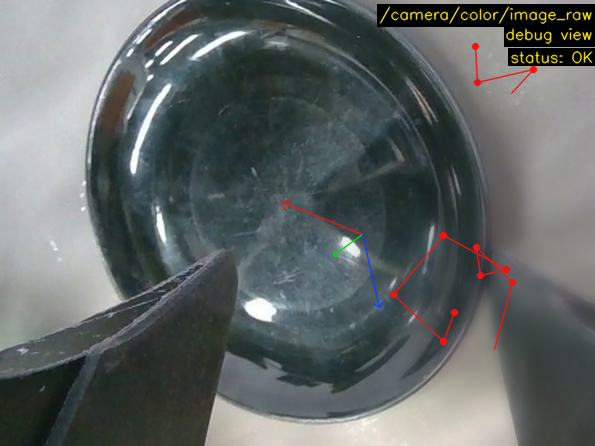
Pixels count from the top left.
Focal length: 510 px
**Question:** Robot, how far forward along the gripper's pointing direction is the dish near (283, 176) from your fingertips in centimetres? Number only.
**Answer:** 3.4

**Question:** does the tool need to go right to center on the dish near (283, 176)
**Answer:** No.

